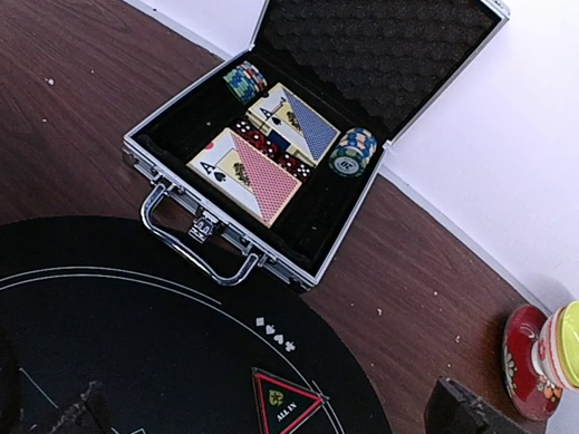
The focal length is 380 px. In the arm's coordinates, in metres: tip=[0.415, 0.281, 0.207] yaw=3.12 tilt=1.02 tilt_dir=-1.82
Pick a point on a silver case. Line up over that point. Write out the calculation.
Silver case: pixel (384, 35)
Going straight down, the gripper lands at: (181, 417)
Error right in the image ≈ 0.138 m
Error up in the image ≈ 0.322 m
Image right, in the arm's axes = (cos(yaw), sin(yaw)) = (cos(3.12), sin(3.12)) = (-1.000, 0.022)
Image up, in the arm's axes = (-sin(yaw), cos(yaw)) = (-0.022, -1.000)
Move = error right * image right + error up * image up = 0.138 * (-1.000, 0.022) + 0.322 * (-0.022, -1.000) = (-0.145, -0.319) m
Goal = tip + move = (0.415, 0.281) + (-0.145, -0.319) = (0.270, -0.038) m
Distance to move = sqrt((-0.145)^2 + (-0.319)^2) = 0.350 m
Already lined up (within 0.02 m)? 0.350 >= 0.02, so no
